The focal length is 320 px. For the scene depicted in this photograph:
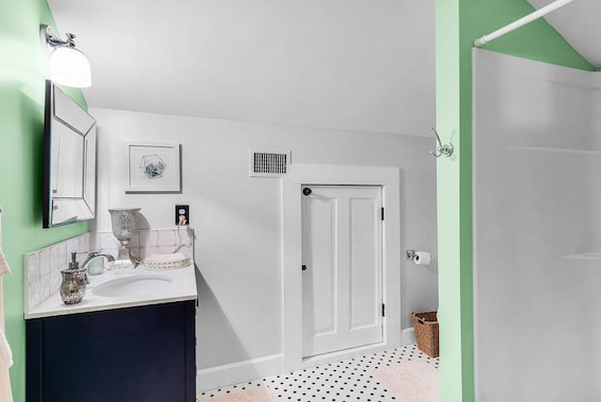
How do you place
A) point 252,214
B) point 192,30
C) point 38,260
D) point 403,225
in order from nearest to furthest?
point 38,260
point 192,30
point 252,214
point 403,225

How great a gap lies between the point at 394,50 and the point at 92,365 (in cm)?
217

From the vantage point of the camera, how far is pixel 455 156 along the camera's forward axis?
1.31m

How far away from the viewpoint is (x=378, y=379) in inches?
93.6

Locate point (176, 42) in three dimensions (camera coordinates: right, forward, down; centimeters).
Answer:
(-66, 174, -84)

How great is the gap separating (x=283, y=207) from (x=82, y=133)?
4.44 ft

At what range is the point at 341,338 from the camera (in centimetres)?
274

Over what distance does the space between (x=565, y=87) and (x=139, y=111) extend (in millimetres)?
2440

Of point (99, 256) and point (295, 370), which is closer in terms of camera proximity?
point (99, 256)

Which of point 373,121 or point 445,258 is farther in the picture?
point 373,121

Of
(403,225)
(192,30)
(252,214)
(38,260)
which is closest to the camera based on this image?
(38,260)

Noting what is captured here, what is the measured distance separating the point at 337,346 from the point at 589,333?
68.4 inches

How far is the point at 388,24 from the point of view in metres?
1.71

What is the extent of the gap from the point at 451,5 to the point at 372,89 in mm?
933

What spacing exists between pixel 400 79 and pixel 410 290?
1864mm

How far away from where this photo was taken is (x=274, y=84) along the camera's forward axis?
2.13m

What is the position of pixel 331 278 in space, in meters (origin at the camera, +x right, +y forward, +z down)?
(0.27, 2.72, 0.66)

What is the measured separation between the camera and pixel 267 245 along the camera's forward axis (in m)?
2.50

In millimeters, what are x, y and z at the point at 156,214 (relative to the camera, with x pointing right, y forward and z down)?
(-989, 2242, 97)

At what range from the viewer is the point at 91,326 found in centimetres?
130

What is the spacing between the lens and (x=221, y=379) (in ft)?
7.70

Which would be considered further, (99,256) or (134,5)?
(99,256)

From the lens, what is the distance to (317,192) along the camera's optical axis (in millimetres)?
2680
